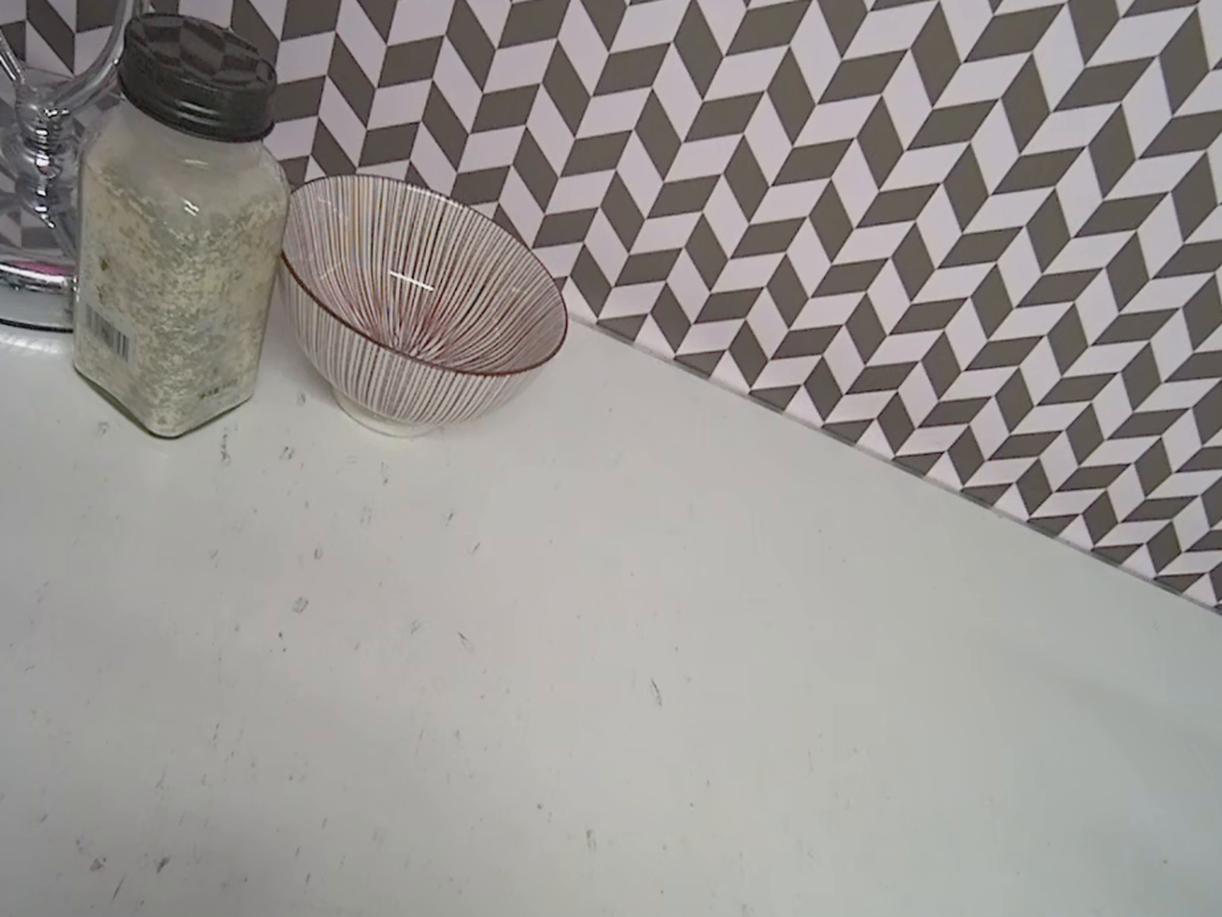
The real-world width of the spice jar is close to 6.1 cm.
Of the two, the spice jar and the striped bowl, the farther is the striped bowl.
